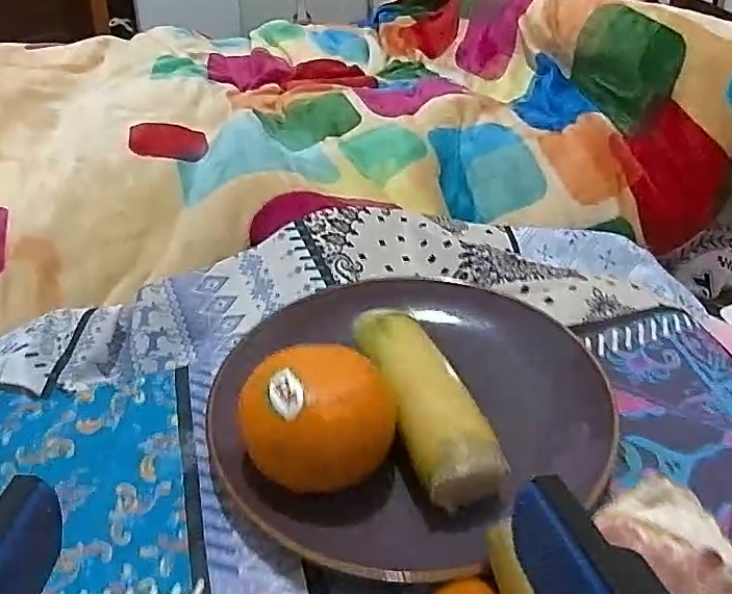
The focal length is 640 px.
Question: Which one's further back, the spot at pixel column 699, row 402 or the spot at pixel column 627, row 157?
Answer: spot at pixel column 627, row 157

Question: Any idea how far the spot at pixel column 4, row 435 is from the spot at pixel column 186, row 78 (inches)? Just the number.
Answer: 24.5

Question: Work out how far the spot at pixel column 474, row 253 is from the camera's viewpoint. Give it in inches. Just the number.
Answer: 18.5

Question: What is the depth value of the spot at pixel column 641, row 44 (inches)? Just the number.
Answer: 26.5

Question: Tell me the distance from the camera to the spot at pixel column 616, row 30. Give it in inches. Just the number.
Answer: 27.6

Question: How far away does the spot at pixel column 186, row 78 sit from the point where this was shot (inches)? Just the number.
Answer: 31.1

